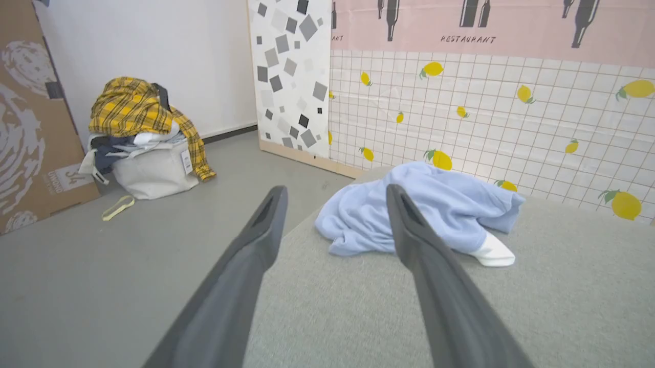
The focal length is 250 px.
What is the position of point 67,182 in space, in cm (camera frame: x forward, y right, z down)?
(105.1, -115.3, 3.8)

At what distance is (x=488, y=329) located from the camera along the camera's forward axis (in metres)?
0.05

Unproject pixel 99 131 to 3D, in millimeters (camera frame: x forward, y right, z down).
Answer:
(983, -933, -175)

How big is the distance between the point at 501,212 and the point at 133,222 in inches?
49.50

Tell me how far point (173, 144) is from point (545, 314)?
127.9cm

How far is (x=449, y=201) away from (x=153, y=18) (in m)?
1.71

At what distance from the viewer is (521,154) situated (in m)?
0.87

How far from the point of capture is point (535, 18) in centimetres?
72.7

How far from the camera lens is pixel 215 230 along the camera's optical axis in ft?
3.17

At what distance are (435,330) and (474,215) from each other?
0.33 m

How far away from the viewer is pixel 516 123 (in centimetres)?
85.0

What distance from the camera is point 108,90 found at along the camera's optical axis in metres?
1.04

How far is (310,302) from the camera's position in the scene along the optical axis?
28.4 centimetres

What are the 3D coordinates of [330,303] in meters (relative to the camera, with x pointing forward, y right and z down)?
(0.280, 0.003, 0.147)

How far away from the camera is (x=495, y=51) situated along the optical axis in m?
0.81

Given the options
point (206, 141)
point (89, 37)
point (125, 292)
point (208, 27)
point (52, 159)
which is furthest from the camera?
point (206, 141)

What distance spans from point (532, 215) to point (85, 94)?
1.77 metres

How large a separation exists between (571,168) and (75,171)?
1.96m

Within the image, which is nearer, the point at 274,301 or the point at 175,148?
the point at 274,301

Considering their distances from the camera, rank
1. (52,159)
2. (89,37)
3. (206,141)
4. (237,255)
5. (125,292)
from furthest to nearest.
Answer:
(206,141) → (89,37) → (52,159) → (125,292) → (237,255)

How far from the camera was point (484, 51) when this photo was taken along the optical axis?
828mm

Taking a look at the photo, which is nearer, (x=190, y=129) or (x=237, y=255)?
(x=237, y=255)
